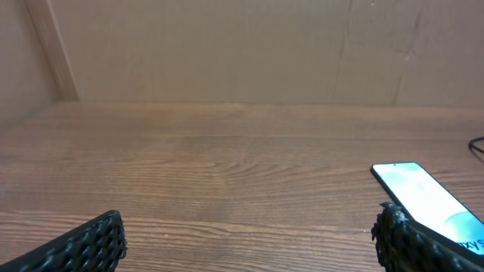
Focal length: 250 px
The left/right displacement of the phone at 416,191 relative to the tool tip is 233 mm to the right.
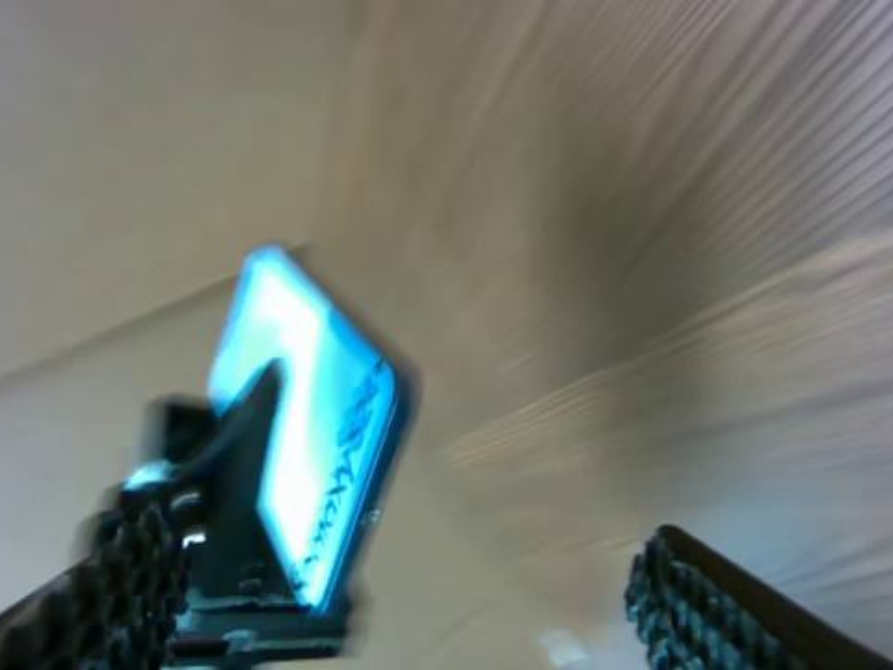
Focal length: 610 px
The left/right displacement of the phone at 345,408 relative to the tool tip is 23 mm to the left.
